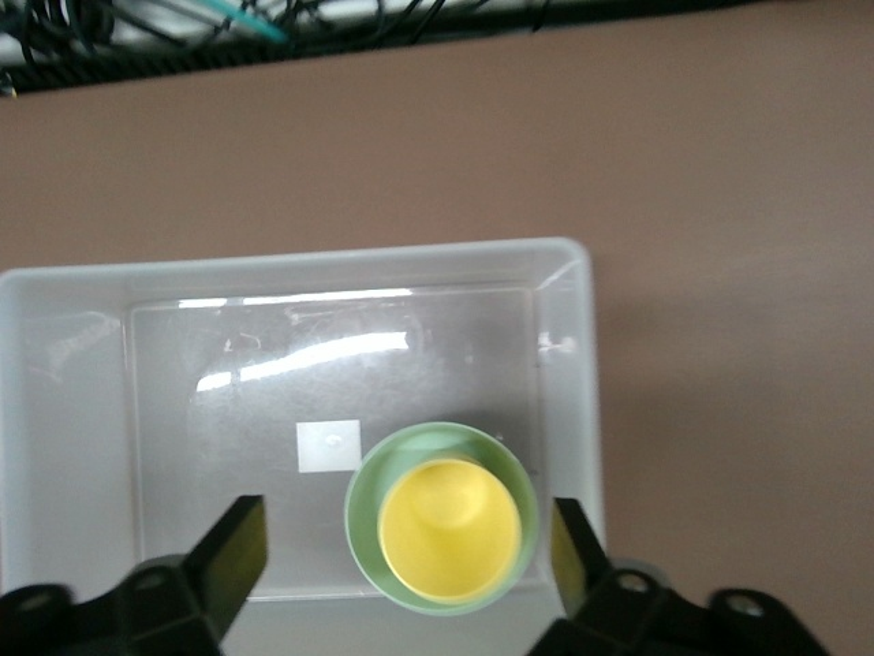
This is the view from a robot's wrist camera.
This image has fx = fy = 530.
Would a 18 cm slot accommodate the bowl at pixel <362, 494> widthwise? yes
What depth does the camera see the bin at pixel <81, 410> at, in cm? 33.8 cm or so.
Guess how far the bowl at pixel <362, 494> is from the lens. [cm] I'd say 32.4 cm.
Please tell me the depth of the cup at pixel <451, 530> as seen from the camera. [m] About 0.321 m from the camera.
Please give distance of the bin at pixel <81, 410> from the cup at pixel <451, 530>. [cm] roughly 24.9 cm
